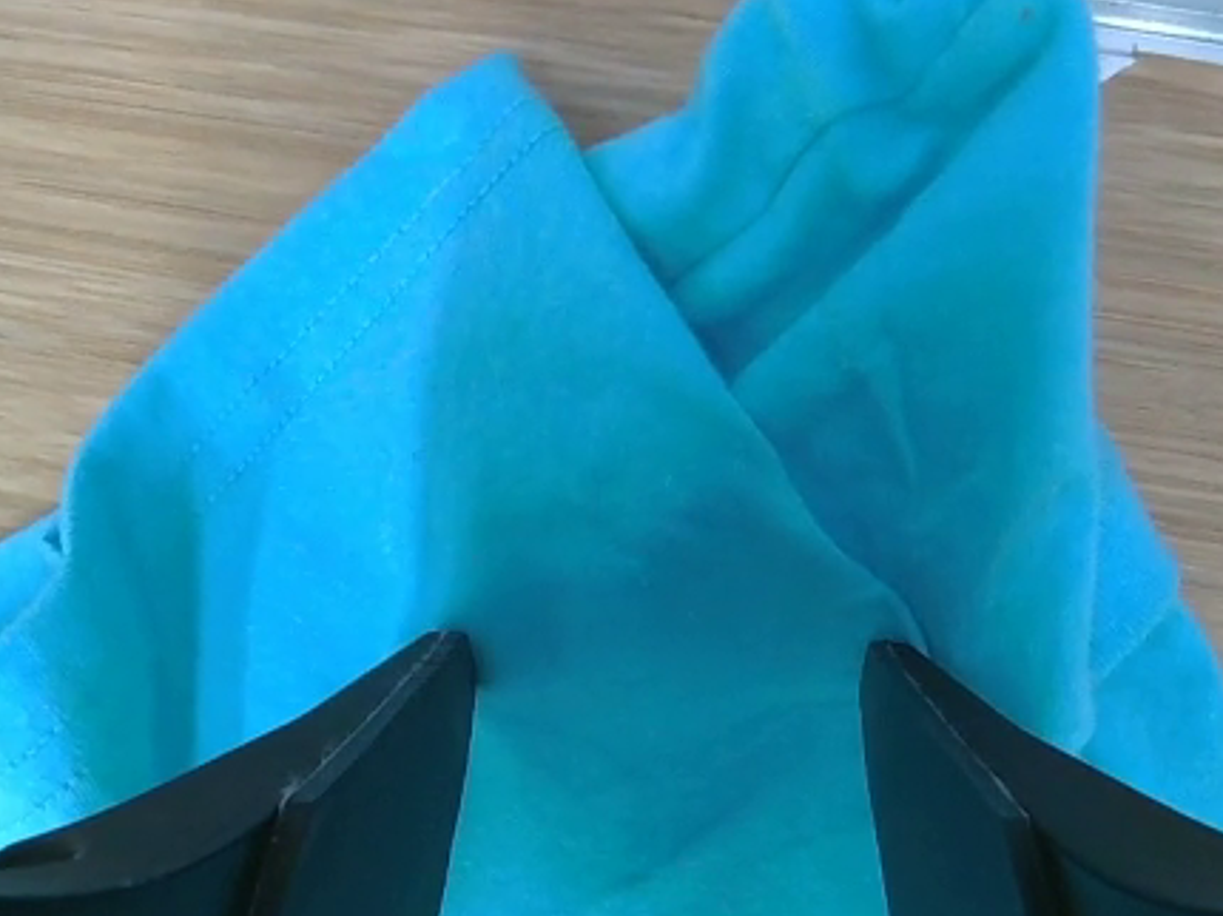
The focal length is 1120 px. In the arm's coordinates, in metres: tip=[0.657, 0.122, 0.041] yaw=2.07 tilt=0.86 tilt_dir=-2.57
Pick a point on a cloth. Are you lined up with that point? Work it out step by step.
Cloth: pixel (706, 405)
Going straight down, the gripper lands at: (661, 663)
Offset right in the image ≈ 0.006 m
Offset up in the image ≈ 0.034 m
Image right, in the arm's axes = (cos(yaw), sin(yaw)) = (cos(2.07), sin(2.07)) = (-0.479, 0.878)
Image up, in the arm's axes = (-sin(yaw), cos(yaw)) = (-0.878, -0.479)
Move = offset right × image right + offset up × image up = 0.006 × (-0.479, 0.878) + 0.034 × (-0.878, -0.479) = (-0.033, -0.011) m
Target = tip + move = (0.657, 0.122) + (-0.033, -0.011) = (0.624, 0.111) m
Length of the move = √((-0.033)² + (-0.011)²) = 0.035 m
Lined up (within 0.02 m)? 0.035 ≥ 0.02, so no
